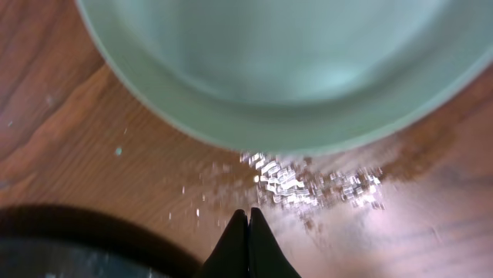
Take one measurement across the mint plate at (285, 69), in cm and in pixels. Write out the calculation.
True size ≈ 20.1 cm
Opposite edges: (119, 78), (473, 78)
Apparent size = 473 - 119 = 354 px
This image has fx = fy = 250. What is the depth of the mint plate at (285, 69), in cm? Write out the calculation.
Distance = focal length × true size / apparent size = 250 × 20.1 / 354 = 14.2 cm
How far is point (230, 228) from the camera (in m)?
0.078
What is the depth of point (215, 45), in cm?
14.6
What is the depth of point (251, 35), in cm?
14.2
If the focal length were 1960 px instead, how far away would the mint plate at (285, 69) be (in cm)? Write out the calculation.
Distance = focal length × true size / apparent size = 1960 × 20.1 / 354 = 111.3 cm
